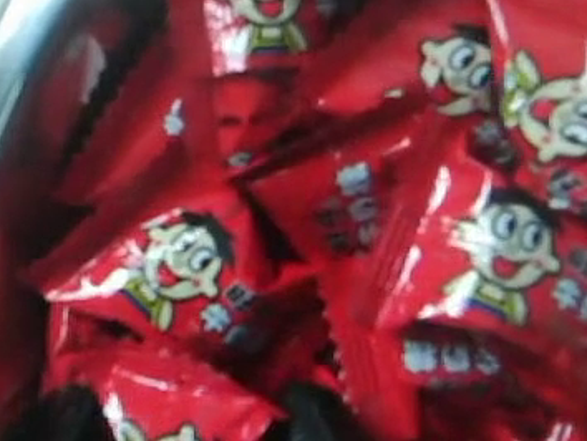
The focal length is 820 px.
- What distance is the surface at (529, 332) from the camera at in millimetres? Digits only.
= 105
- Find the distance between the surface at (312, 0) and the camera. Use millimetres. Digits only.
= 108
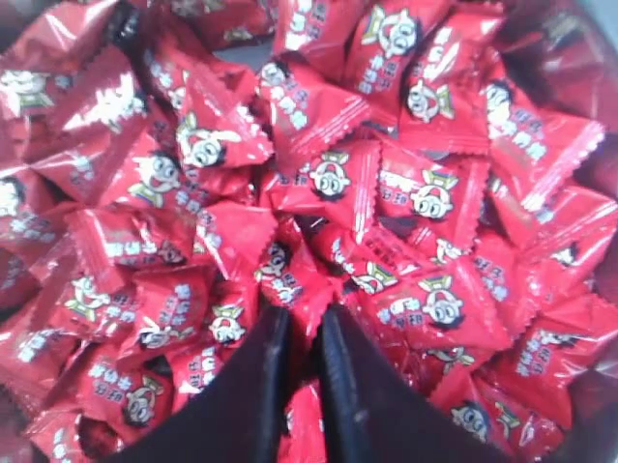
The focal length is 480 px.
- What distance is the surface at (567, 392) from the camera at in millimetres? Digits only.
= 154
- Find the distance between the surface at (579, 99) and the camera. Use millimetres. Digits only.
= 133
